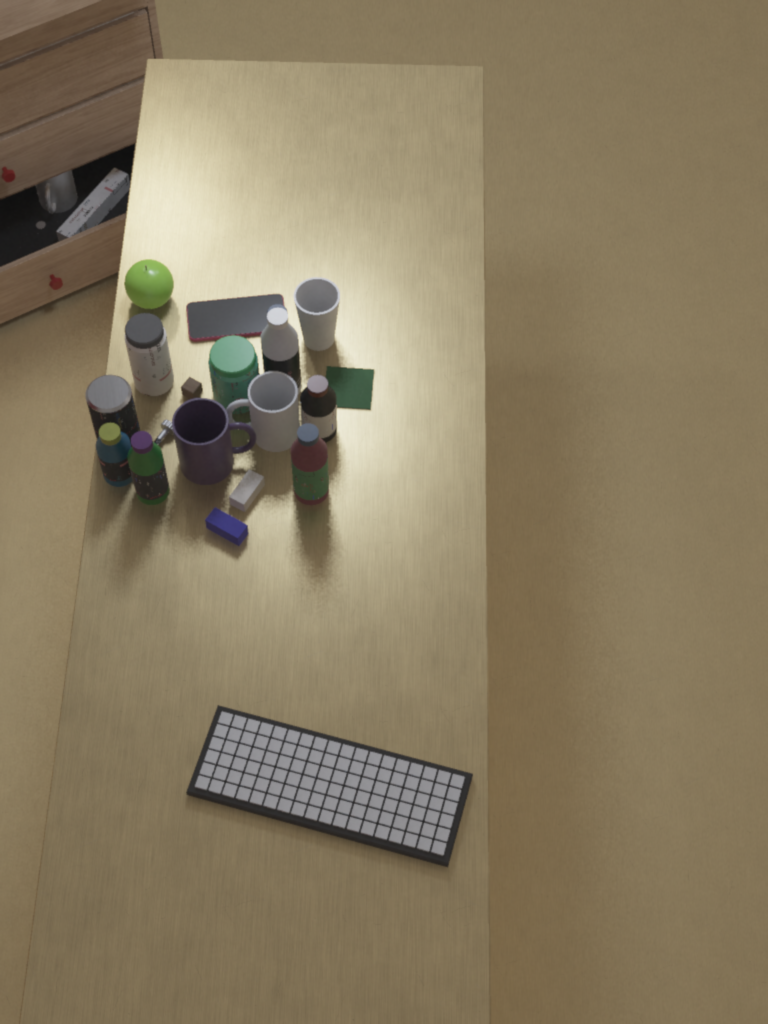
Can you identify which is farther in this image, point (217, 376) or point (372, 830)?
point (217, 376)

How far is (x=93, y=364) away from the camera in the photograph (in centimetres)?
331.7

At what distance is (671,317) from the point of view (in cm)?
338.5

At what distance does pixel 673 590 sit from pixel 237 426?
3.467 feet

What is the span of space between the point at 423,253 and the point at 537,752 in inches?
35.41

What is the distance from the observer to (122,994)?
2062 mm

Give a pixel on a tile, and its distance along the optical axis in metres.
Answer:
(351,386), 2.519 metres

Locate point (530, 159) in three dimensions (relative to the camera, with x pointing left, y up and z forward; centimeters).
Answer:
(-31.9, 76.7, 359.6)

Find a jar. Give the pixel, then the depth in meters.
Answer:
(149, 354), 2.412 meters

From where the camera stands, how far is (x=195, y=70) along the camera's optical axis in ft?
9.353

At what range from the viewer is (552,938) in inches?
107.97

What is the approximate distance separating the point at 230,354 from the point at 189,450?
16.4 cm

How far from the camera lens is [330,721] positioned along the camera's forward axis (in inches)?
88.46

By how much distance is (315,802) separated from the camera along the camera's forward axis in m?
2.171

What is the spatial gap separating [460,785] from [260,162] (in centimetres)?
113.9

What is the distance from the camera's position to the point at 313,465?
232.4cm

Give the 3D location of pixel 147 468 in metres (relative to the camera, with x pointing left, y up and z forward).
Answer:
(0.333, 0.061, 2.331)

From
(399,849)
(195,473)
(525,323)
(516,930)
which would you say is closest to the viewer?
(399,849)

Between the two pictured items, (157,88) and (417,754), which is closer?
(417,754)
